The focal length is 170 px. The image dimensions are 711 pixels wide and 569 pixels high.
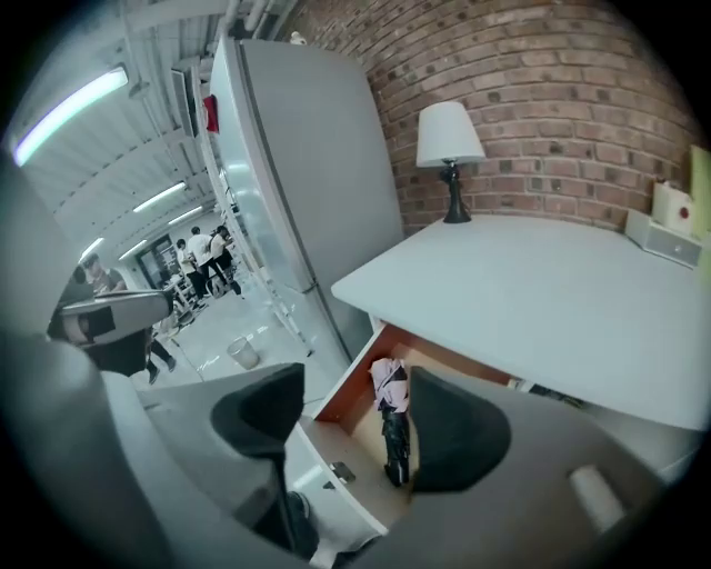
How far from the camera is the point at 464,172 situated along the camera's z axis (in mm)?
472

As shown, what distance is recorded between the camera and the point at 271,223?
0.373 metres

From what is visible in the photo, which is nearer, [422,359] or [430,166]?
[422,359]

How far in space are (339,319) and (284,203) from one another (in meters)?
0.400

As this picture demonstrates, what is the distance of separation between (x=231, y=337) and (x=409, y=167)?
220.1 centimetres

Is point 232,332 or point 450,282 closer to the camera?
point 450,282

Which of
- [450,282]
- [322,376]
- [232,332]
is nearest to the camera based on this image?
[450,282]

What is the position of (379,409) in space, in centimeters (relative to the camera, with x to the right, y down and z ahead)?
(4.7, 27.1, 31.3)

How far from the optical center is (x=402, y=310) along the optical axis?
8.59 inches

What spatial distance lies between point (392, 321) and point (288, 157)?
457 millimetres

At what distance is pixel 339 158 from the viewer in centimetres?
45.2

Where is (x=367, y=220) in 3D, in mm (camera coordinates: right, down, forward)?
(34, -229, 582)

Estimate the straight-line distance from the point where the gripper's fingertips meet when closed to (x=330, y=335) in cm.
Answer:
47.5

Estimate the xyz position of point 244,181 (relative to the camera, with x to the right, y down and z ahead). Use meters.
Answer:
(-0.323, -0.294, 0.385)

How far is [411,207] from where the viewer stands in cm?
70.6

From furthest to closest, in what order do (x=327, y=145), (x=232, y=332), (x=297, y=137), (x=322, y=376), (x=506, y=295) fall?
1. (x=232, y=332)
2. (x=322, y=376)
3. (x=327, y=145)
4. (x=297, y=137)
5. (x=506, y=295)

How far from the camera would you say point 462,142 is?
0.312 m

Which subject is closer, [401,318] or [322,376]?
[401,318]

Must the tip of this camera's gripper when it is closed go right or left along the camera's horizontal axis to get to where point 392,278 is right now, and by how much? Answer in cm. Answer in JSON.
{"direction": "right", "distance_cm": 7.0}

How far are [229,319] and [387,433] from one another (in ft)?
8.070

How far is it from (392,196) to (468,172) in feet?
1.009

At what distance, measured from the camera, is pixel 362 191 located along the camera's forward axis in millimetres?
542

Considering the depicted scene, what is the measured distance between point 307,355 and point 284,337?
1.177 ft

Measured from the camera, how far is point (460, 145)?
0.315m

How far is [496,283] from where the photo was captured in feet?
0.674

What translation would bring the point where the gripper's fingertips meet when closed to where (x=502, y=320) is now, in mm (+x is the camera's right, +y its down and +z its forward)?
(171, -12, 47)

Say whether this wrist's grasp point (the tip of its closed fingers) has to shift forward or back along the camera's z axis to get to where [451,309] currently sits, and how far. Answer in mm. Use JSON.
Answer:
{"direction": "forward", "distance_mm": 89}
